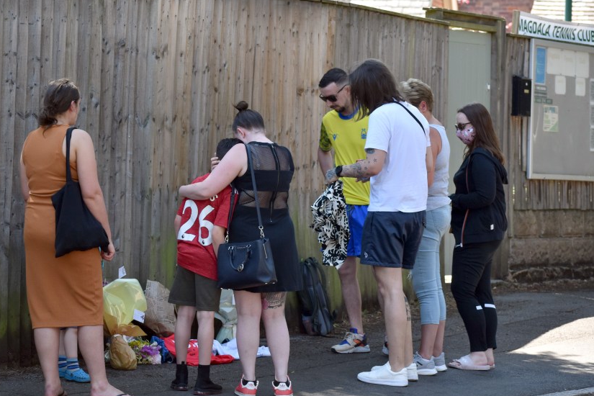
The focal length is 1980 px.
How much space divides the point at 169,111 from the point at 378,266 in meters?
2.99

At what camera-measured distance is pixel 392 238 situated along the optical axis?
12.5 meters

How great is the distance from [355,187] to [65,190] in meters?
3.90

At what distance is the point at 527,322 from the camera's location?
1811 cm

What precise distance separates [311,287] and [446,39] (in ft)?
14.7

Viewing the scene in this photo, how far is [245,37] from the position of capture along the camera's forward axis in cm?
1592

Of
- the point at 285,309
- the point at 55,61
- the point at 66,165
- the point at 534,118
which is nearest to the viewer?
the point at 66,165

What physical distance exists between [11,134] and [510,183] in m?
10.0

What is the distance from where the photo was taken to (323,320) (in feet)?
54.0

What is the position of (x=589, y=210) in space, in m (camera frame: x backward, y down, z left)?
(-24.07, 0.15, -3.55)

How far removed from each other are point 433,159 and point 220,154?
1.79 m

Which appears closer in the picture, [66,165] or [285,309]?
[66,165]

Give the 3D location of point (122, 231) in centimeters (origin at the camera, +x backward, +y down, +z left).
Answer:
(-1449, 25, 128)

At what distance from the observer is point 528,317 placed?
18.6 meters

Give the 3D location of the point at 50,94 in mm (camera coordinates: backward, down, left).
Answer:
(-11409, -596, 1424)

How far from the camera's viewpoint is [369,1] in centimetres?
3804

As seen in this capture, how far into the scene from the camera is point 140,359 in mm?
13726

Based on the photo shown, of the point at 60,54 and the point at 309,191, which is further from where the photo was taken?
the point at 309,191

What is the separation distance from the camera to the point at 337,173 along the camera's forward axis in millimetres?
12547

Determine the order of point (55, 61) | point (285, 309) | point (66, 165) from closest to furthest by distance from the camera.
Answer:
point (66, 165) < point (55, 61) < point (285, 309)

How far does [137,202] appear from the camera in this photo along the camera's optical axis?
576 inches

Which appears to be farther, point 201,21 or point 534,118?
point 534,118

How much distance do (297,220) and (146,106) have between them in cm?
270
